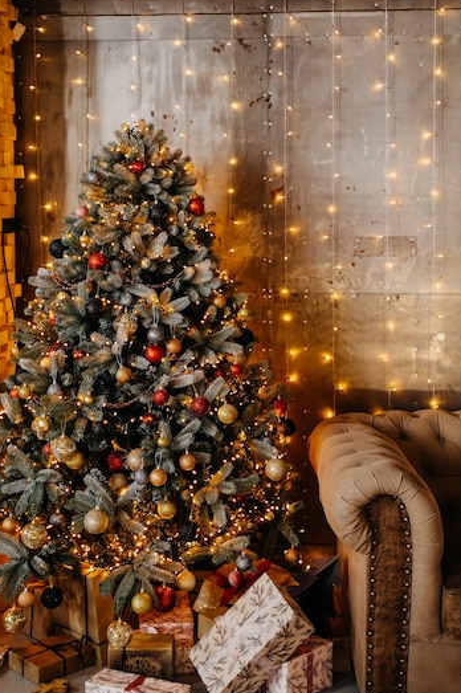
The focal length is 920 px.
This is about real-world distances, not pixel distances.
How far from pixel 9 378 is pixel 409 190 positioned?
200 cm

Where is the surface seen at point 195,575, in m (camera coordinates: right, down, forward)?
(-0.14, 0.94, 3.80)

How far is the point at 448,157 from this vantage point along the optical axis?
4.23 meters

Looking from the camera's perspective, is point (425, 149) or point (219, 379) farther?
point (425, 149)

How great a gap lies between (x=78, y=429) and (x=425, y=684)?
1.46 metres

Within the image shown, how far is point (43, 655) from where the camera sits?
3312 mm

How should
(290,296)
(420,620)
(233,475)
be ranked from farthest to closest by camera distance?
(290,296) → (233,475) → (420,620)

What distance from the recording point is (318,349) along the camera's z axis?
4.35 metres

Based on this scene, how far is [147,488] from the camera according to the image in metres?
3.42

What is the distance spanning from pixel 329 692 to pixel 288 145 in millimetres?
2379

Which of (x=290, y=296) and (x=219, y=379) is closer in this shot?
(x=219, y=379)

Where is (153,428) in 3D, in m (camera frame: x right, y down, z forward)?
(-0.29, 0.31, 3.44)

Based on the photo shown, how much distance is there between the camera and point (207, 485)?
11.4 ft

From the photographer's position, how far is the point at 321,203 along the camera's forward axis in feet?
14.1

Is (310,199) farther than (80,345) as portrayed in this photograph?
Yes

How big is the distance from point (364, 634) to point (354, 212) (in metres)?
2.01

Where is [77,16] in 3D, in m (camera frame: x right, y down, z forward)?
(-0.71, -1.53, 4.28)

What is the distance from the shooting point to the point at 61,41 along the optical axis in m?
4.29

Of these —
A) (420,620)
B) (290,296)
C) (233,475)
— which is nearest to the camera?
(420,620)

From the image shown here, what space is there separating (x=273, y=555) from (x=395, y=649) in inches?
52.9

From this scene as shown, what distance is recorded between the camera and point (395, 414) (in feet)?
12.7

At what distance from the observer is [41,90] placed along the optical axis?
14.2ft

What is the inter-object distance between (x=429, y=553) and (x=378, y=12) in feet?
8.17
